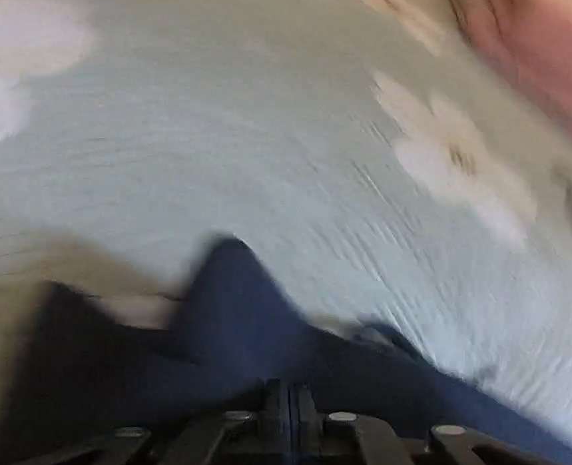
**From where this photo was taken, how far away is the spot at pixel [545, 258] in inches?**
14.8 in

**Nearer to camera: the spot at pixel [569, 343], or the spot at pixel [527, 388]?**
The spot at pixel [527, 388]

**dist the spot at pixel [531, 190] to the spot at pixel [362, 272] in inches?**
11.9 in

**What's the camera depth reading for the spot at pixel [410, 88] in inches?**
17.3 in

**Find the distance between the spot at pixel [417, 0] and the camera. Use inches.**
29.1 in

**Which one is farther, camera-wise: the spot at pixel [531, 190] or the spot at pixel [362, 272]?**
The spot at pixel [531, 190]

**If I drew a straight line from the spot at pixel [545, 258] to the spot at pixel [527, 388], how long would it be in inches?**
6.3 in

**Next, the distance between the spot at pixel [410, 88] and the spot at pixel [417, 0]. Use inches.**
16.0 in

